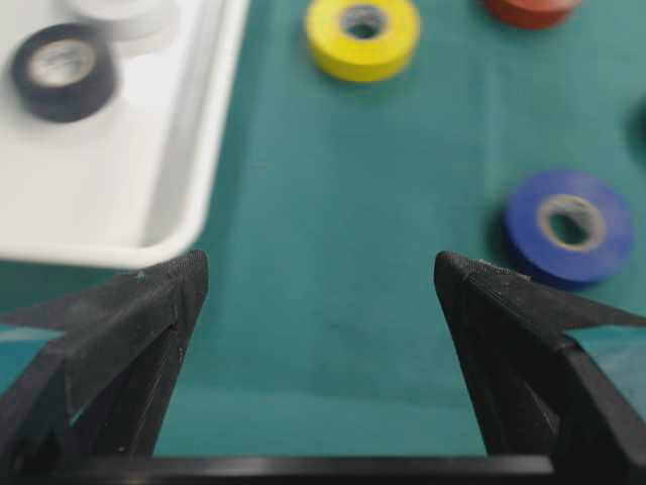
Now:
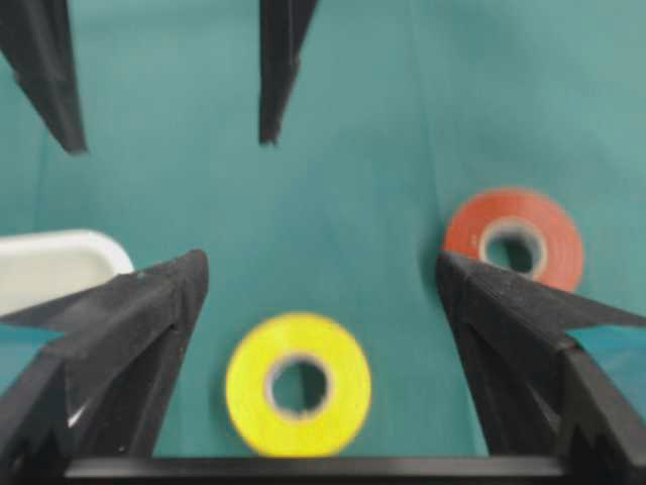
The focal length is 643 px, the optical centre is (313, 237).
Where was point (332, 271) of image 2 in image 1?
out of view
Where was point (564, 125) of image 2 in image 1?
out of view
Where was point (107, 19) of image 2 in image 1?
out of view
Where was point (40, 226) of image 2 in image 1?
out of view
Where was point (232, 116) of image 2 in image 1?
out of view
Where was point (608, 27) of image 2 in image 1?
out of view
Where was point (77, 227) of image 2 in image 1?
out of view
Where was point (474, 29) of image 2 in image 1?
out of view
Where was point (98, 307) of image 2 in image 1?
on the gripper
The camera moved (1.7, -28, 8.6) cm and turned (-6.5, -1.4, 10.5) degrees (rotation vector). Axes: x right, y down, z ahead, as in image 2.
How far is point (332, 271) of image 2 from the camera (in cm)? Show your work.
Match in image 1: out of view, so can't triangulate
Depth ≈ 37.4 cm
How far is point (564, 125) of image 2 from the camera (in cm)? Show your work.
Match in image 1: out of view, so can't triangulate
Depth ≈ 39.6 cm
